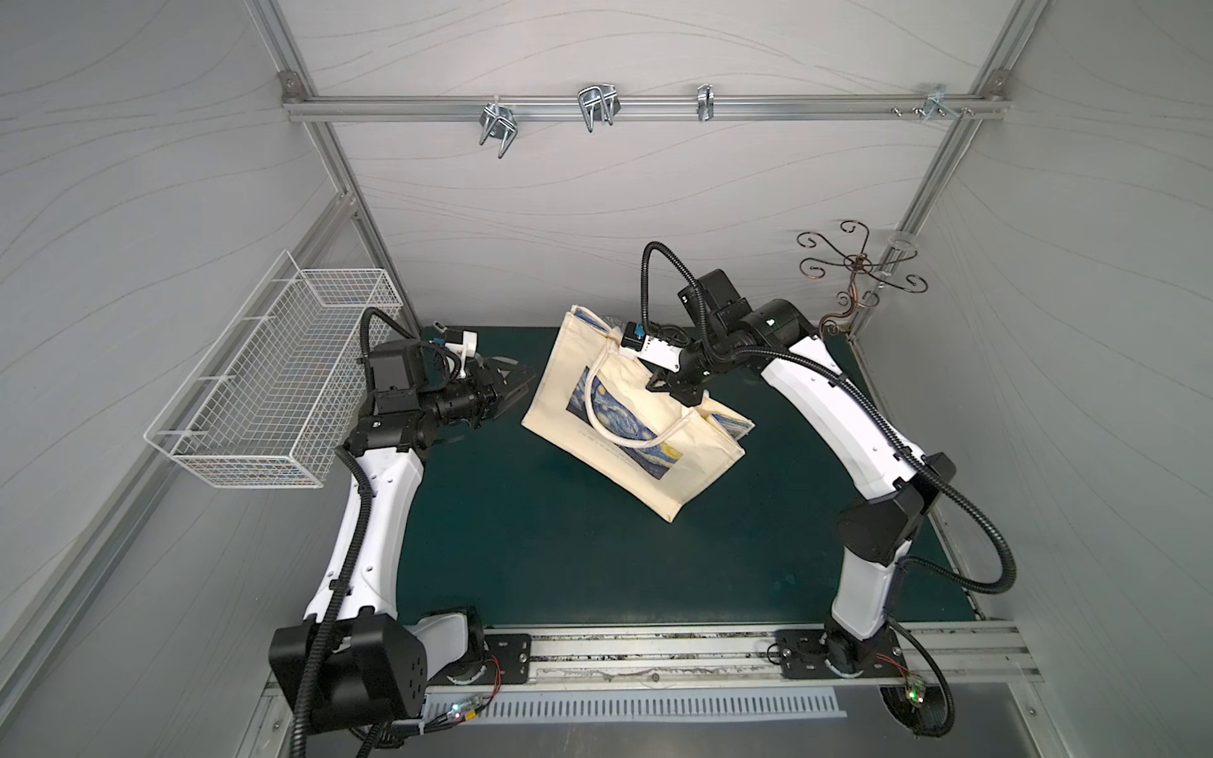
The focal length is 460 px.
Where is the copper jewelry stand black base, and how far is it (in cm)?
(862, 262), 91.0 cm
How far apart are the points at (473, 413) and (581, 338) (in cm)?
22.0
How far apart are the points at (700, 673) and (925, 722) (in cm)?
35.4
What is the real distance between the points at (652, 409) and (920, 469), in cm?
38.7
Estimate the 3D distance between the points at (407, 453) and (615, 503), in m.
0.479
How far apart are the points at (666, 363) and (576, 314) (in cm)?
19.7
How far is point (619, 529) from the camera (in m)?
0.911
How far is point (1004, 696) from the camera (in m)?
0.723
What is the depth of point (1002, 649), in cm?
77.2
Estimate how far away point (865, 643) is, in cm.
63.6
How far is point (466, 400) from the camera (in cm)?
64.8
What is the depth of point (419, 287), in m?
1.167
